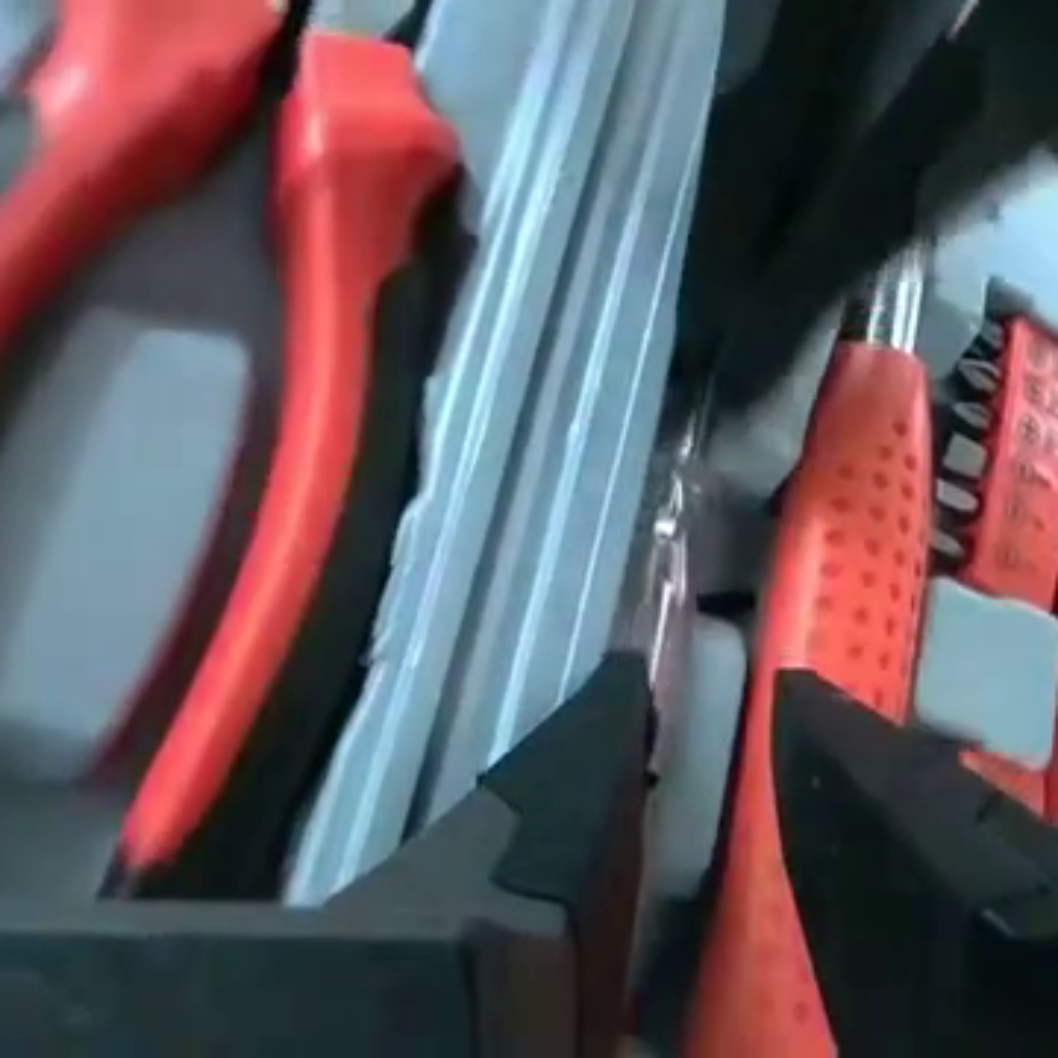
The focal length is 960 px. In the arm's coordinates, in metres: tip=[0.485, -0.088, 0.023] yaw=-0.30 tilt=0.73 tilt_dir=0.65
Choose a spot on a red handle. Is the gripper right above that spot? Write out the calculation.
Red handle: pixel (844, 589)
Going straight down, the gripper lands at: (687, 704)
Gap right in the image ≈ 0.021 m
Gap up in the image ≈ 0.015 m
Image right, in the arm's axes = (cos(yaw), sin(yaw)) = (cos(-0.30), sin(-0.30)) = (0.955, -0.296)
Image up, in the arm's axes = (-sin(yaw), cos(yaw)) = (0.296, 0.955)
Move = gap right · image right + gap up · image up = 0.021 · (0.955, -0.296) + 0.015 · (0.296, 0.955) = (0.024, 0.008) m
Target = tip + move = (0.485, -0.088) + (0.024, 0.008) = (0.509, -0.080) m
Length of the move = √(0.024² + 0.008²) = 0.025 m
Lined up (within 0.02 m)? 0.025 ≥ 0.02, so no
